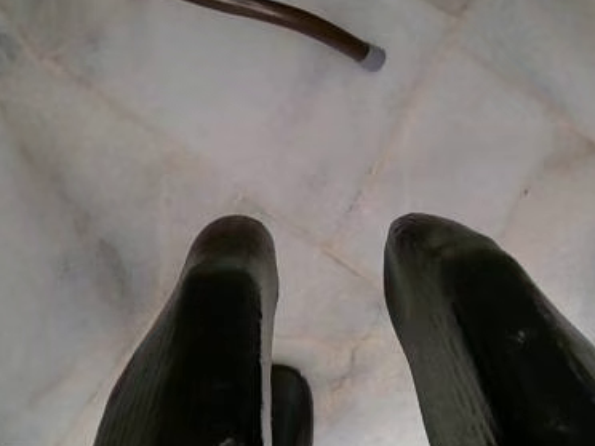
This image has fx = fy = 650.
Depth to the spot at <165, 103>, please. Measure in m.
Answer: Somewhere near 0.700 m.
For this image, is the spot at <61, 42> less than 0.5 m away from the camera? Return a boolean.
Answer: false
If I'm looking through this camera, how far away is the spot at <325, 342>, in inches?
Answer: Around 25.9 in.
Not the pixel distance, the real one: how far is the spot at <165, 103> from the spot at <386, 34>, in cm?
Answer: Looks like 25.6 cm.
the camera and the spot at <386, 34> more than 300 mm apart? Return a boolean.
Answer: true
